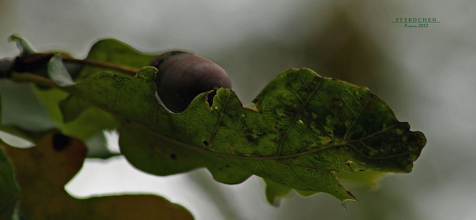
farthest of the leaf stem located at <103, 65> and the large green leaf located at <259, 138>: leaf stem
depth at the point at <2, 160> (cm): 21.7
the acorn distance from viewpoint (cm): 21.2
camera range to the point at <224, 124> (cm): 20.1
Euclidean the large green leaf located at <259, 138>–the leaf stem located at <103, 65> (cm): 6.7
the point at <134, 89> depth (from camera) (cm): 21.2
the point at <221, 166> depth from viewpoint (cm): 21.4
